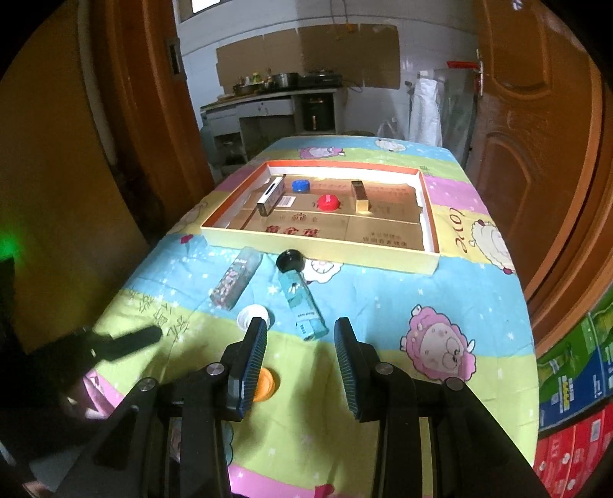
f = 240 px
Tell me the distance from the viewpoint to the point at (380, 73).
1.50 metres
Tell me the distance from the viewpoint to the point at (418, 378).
0.16 metres
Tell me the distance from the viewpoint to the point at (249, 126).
1.80 metres
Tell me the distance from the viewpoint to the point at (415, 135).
1.28 metres
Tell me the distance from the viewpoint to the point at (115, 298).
0.26 metres
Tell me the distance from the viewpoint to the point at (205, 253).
0.31 metres
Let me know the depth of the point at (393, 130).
1.24 metres
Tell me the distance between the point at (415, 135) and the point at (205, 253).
1.56 metres
